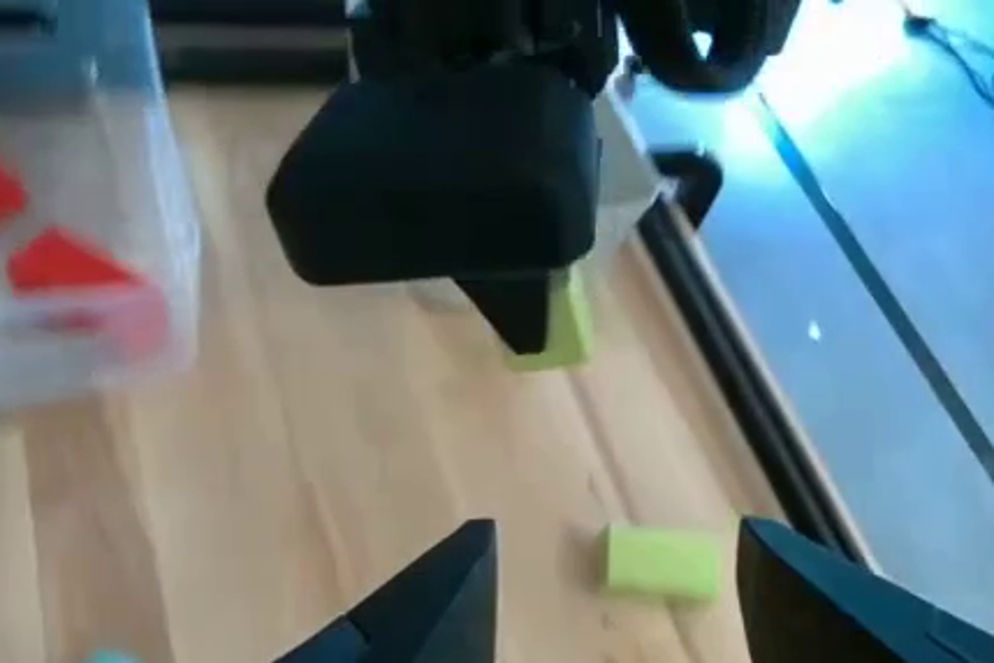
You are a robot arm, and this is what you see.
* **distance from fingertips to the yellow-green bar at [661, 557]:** 11.0 inches
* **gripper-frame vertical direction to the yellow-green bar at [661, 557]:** down
